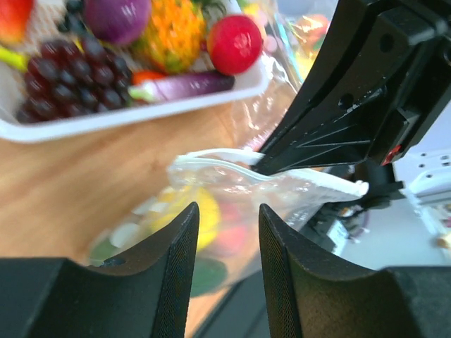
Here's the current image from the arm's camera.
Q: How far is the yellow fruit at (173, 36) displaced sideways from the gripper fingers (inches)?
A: Should be 2.9 inches left.
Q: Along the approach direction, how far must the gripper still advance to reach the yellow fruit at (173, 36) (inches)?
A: Approx. 10.8 inches.
